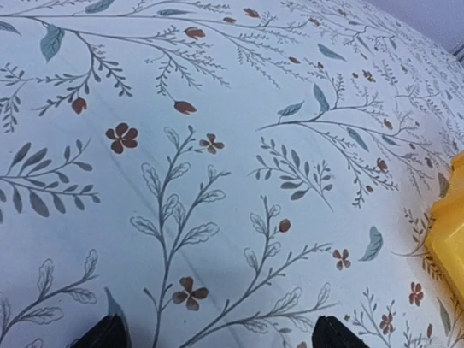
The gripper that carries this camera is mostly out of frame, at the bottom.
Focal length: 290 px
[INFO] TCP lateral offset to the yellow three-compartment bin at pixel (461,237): right by 5.6 inches
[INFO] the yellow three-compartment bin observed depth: 5.0 inches
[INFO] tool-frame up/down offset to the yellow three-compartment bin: up by 0.2 inches
